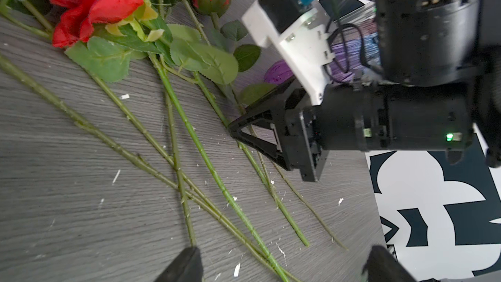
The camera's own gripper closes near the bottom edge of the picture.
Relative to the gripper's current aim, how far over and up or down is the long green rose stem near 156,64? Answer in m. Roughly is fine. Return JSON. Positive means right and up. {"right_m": -0.11, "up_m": 0.03}
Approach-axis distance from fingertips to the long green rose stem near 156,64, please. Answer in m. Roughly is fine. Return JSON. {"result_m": 0.16}
